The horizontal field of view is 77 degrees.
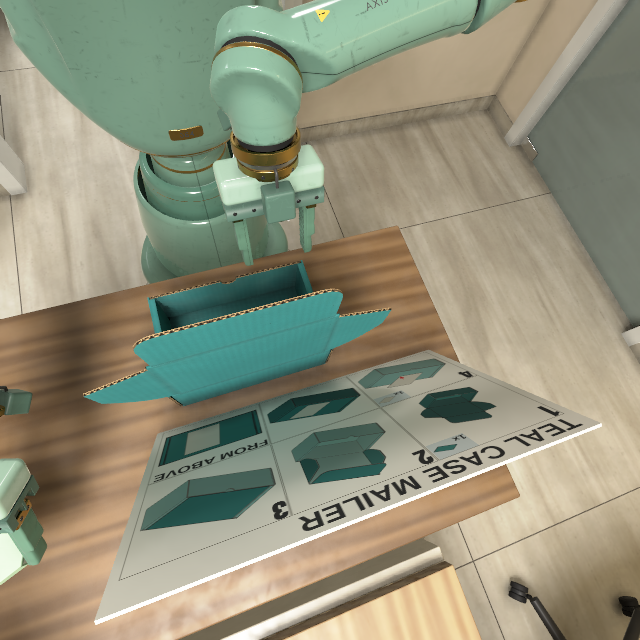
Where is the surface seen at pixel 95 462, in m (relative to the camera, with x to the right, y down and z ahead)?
(-0.300, 0.191, 0.539)

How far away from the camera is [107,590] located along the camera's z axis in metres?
0.291

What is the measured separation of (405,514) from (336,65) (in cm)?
54.0

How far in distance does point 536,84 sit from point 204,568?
208.3 cm

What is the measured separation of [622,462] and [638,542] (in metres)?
0.252

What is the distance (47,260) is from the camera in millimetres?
1476

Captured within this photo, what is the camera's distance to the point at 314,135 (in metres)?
1.781

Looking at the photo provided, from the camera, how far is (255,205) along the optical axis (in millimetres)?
430

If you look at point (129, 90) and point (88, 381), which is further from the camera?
point (129, 90)

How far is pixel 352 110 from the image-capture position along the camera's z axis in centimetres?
173.0

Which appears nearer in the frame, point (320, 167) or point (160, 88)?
point (320, 167)

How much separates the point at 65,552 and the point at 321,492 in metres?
0.380

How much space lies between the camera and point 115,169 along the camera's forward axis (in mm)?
1644

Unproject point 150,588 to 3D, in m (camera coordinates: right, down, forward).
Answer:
(-0.120, 0.189, 0.284)

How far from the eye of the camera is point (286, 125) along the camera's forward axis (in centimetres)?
36.8

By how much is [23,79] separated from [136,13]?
1.753m

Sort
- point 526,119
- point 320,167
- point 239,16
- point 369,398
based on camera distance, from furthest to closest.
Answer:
point 526,119, point 369,398, point 320,167, point 239,16

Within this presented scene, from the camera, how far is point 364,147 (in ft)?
5.978

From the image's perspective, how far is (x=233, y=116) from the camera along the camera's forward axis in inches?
14.22

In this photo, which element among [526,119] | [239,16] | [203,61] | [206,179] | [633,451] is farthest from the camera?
[526,119]

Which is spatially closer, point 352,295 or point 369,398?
point 369,398

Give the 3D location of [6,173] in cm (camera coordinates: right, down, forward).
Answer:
(-113.6, -53.1, 146.0)

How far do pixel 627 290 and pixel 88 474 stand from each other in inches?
74.53
